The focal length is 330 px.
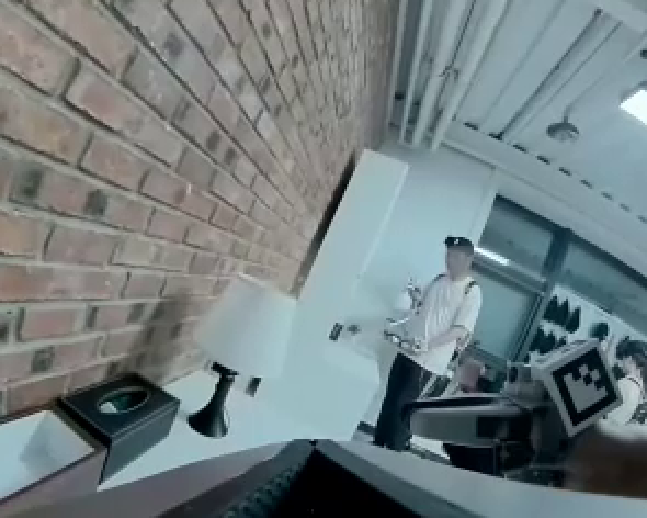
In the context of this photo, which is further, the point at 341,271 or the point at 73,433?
the point at 341,271

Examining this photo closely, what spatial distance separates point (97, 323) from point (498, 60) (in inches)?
101.46

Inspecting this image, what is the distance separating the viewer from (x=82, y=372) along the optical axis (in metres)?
0.462

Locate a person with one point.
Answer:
(437, 334)

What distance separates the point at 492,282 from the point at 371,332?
1.374 m

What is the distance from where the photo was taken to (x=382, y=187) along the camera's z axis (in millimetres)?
1817

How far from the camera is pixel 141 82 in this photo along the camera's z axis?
1.222ft

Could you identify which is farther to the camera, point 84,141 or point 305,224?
point 305,224

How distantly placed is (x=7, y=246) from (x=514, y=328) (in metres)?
3.628

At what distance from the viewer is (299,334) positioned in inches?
69.91

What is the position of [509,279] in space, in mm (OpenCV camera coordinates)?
(1862, 196, 3082)

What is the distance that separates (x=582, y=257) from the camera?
3062 millimetres

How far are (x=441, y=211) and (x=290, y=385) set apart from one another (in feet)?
6.503

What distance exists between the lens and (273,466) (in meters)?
0.089

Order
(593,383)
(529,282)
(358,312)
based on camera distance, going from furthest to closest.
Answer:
(529,282), (358,312), (593,383)

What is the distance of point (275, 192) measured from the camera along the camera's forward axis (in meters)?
1.018

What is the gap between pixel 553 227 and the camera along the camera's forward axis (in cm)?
315.6

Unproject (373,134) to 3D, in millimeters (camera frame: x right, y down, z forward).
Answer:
(373, -909, 2346)
